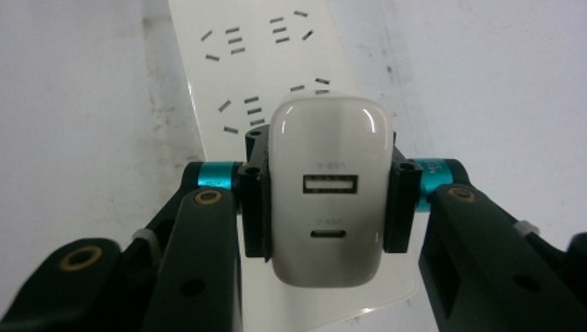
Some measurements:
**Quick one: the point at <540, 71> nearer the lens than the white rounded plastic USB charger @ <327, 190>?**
no

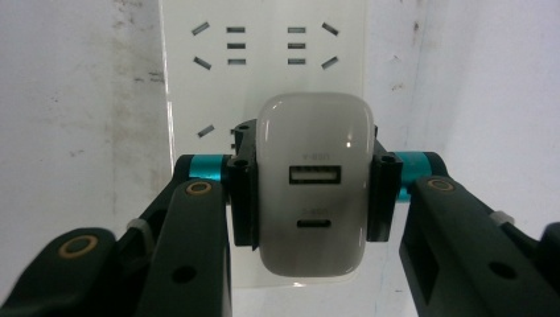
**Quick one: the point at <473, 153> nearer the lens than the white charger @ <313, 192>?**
no

